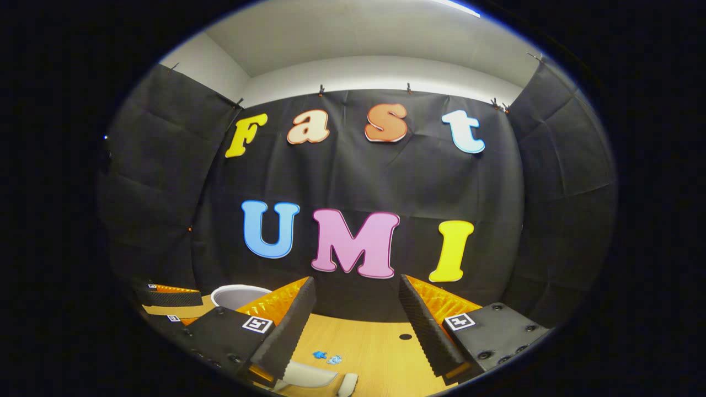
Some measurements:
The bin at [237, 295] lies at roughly 350 mm from the camera.
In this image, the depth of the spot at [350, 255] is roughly 616 mm.
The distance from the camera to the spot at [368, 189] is 666 mm.
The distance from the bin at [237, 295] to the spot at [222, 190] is 768 mm.
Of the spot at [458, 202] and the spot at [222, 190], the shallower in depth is the spot at [458, 202].
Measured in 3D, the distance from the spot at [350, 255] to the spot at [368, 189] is 283 mm.
